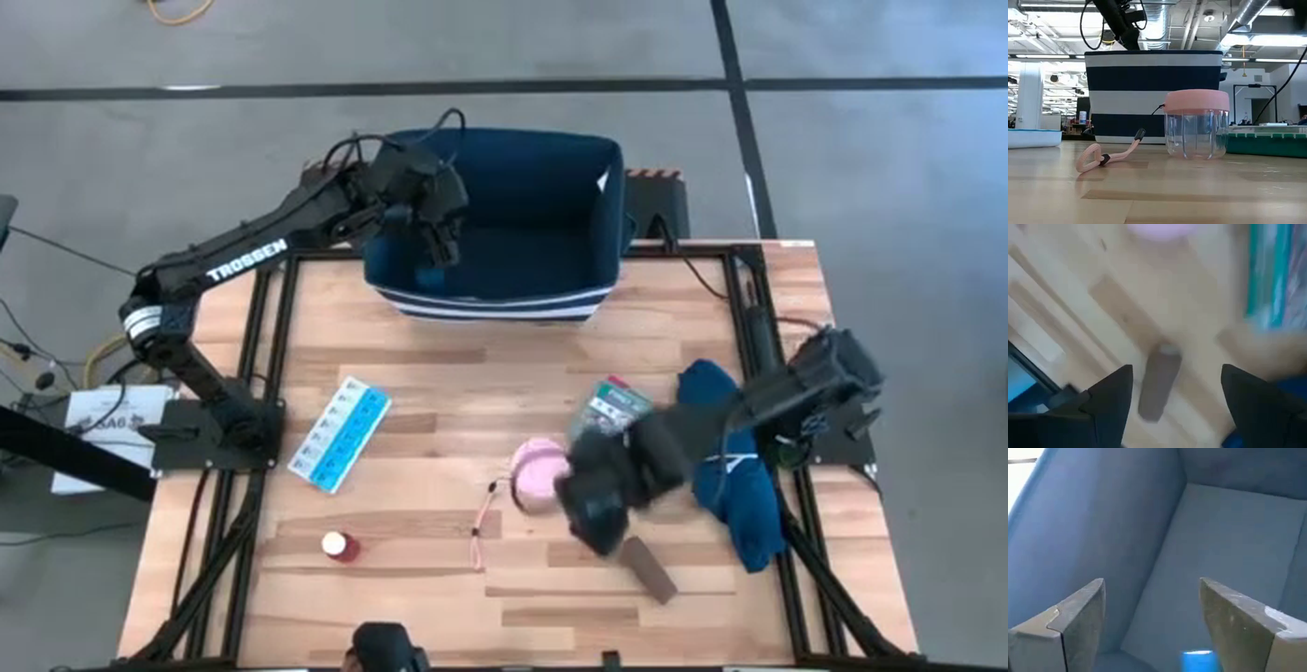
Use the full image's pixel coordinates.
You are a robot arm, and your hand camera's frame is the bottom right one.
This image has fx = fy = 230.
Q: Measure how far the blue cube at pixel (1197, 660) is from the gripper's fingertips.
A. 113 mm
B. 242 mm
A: B
